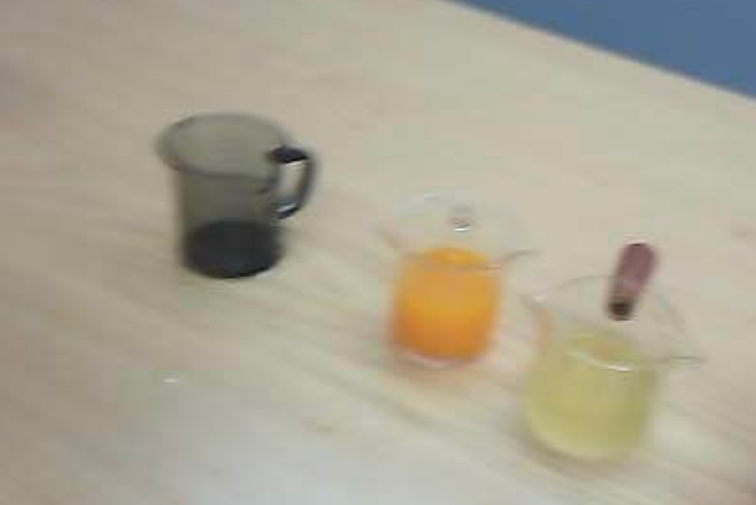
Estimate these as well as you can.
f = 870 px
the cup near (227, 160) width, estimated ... 7.4 centimeters
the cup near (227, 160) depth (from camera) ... 42.7 centimeters
